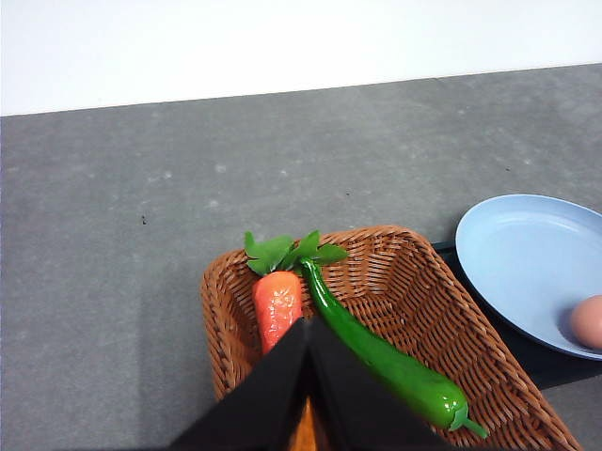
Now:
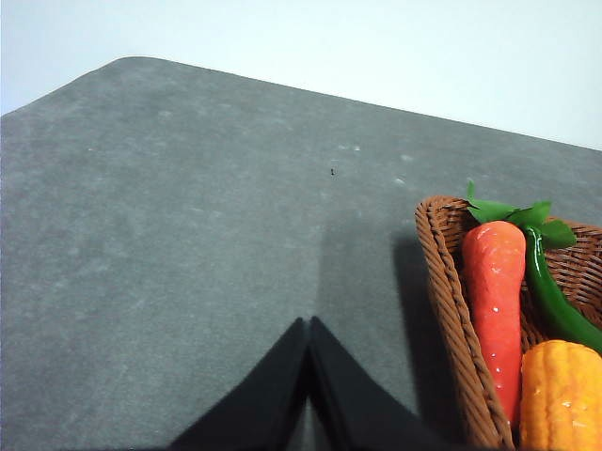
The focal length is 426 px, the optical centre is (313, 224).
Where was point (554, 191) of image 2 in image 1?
[361, 154]
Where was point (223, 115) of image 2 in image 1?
[11, 186]
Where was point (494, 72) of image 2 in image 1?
[286, 38]
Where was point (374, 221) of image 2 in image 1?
[191, 269]
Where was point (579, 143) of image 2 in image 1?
[387, 79]
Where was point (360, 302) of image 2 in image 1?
[181, 379]
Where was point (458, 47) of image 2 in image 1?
[242, 24]
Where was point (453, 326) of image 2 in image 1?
hidden
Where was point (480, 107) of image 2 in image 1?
[286, 74]
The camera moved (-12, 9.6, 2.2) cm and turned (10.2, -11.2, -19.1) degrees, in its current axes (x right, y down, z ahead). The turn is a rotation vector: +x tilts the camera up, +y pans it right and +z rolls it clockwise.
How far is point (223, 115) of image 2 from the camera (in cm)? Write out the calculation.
Same point in image 1: (11, 186)
Lens distortion: small
With the camera's turn undone = (11, 186) rotated by (-10.2, 11.2, 19.1) degrees = (138, 188)
Shift in x = 138 - 223 = -85 px
Pixels from centre = 138 - 313 = -175 px
Depth = (focal length * move right - pixels from centre * move ahead) / shift = (426 * (-12) - (-175) * 2.2) / (-85) = (-5112 - (-385)) / (-85) = -4727 / (-85) = 55.6 cm
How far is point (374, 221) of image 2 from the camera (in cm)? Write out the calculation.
Same point in image 1: (191, 269)
Lens distortion: small
With the camera's turn undone = (191, 269) rotated by (-10.2, 11.2, 19.1) degrees = (254, 315)
Shift in x = 254 - 374 = -120 px
Pixels from centre = 254 - 313 = -59 px
Depth = (focal length * move right - pixels from centre * move ahead) / shift = (426 * (-12) - (-59) * 2.2) / (-120) = (-5112 - (-129.8)) / (-120) = -4982.2 / (-120) = 41.5 cm
